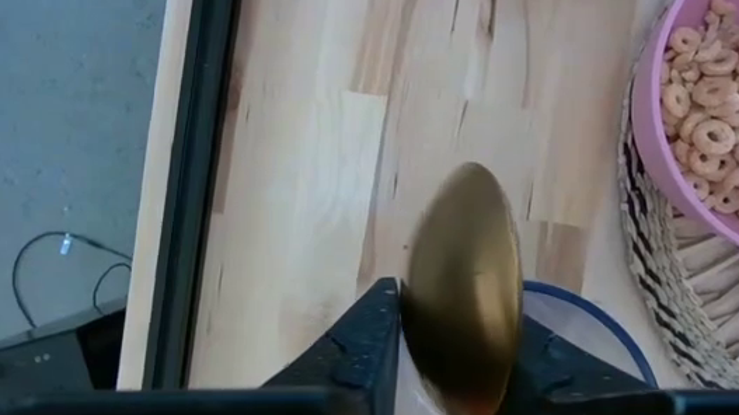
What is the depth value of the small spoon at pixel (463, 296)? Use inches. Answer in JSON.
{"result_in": 3.0}
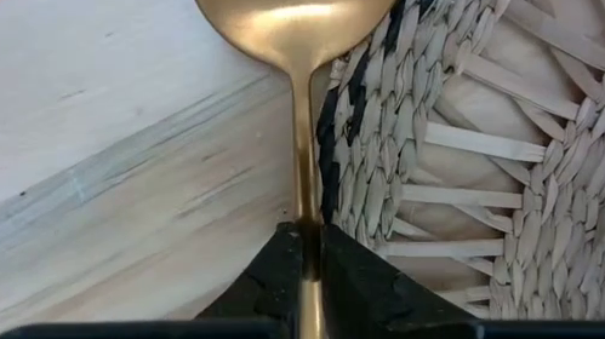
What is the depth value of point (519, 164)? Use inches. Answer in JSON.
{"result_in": 4.3}
